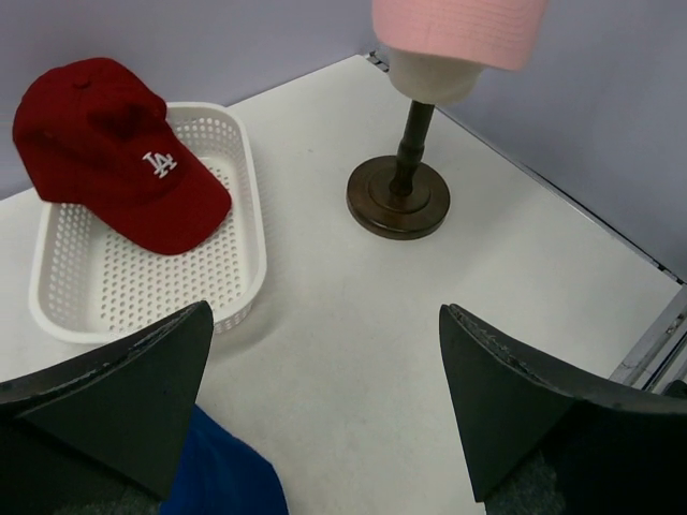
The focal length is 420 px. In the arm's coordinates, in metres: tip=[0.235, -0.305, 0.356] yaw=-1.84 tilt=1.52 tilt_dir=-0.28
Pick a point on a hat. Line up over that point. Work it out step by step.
Hat: pixel (99, 147)
Where the gripper would land: (306, 476)
Error right in the image ~ -0.250 m
Error up in the image ~ 0.298 m
Image right, in the arm's axes = (cos(yaw), sin(yaw)) = (cos(-1.84), sin(-1.84)) = (-0.266, -0.964)
Image up, in the arm's axes = (-sin(yaw), cos(yaw)) = (0.964, -0.266)
Move = error right * image right + error up * image up = -0.250 * (-0.266, -0.964) + 0.298 * (0.964, -0.266) = (0.354, 0.162) m
Target = tip + move = (0.235, -0.305) + (0.354, 0.162) = (0.589, -0.143) m
Length of the move = sqrt(0.354**2 + 0.162**2) = 0.389 m
Lined up before the move (within 0.02 m)? 0.389 >= 0.02, so no
